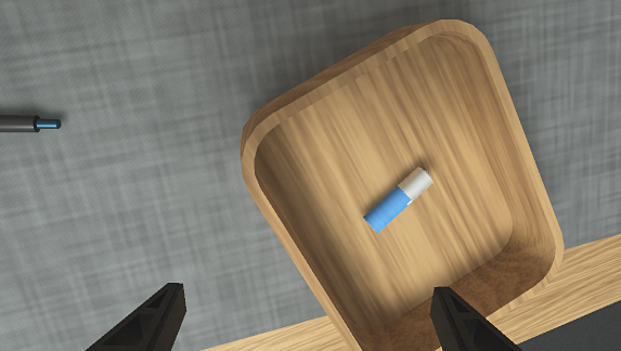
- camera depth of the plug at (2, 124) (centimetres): 20.2
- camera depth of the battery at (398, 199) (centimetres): 25.4
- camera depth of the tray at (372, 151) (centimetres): 25.5
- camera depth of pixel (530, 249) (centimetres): 27.7
